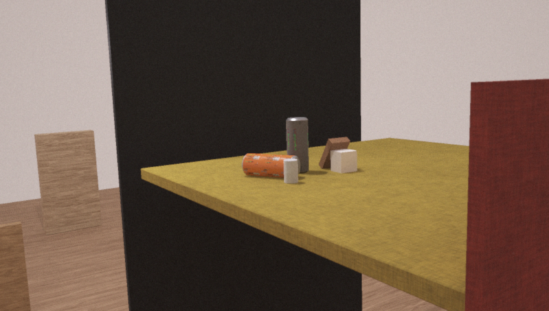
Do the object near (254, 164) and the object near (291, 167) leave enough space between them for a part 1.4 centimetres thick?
no
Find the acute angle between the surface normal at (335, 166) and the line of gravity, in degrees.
90 degrees
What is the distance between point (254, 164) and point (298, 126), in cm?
14.0 centimetres
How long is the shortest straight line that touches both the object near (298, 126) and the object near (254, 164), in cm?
2.2 centimetres
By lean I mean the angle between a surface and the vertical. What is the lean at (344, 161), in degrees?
0 degrees
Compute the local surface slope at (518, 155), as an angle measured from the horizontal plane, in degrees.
90 degrees
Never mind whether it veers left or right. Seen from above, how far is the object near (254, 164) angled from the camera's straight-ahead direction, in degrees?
61 degrees
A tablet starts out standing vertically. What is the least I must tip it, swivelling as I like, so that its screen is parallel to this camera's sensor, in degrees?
8 degrees
